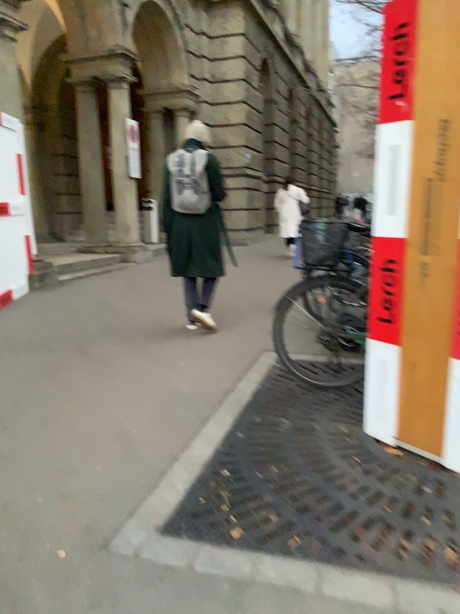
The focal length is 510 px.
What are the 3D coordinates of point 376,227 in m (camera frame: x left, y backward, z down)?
(-0.69, -2.38, -0.34)

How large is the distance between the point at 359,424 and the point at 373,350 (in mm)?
480

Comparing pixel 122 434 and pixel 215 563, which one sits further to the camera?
pixel 122 434

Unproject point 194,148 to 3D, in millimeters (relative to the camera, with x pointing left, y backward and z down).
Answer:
(293, -4270, -1270)

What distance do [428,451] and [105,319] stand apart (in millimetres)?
3329

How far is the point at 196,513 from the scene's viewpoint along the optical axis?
1941 millimetres

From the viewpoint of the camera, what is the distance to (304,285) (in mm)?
3191

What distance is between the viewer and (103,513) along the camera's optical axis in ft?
6.35

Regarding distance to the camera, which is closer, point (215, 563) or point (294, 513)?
point (215, 563)

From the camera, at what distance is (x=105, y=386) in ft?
10.6

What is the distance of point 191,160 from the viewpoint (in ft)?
13.7

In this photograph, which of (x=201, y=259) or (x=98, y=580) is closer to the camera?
(x=98, y=580)

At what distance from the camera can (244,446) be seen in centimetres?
247

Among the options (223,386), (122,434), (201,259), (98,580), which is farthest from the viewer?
(201,259)

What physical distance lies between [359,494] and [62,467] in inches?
50.7

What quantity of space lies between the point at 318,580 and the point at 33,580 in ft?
2.94

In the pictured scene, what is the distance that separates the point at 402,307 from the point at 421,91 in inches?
36.4

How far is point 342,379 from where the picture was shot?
337 centimetres

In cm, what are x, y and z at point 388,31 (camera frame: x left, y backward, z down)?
(-69, -222, -117)

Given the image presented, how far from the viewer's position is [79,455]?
2367 millimetres

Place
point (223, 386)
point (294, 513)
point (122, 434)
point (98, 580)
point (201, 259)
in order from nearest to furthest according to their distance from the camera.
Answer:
point (98, 580)
point (294, 513)
point (122, 434)
point (223, 386)
point (201, 259)

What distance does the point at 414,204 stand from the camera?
221 cm

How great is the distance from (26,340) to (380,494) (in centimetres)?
318
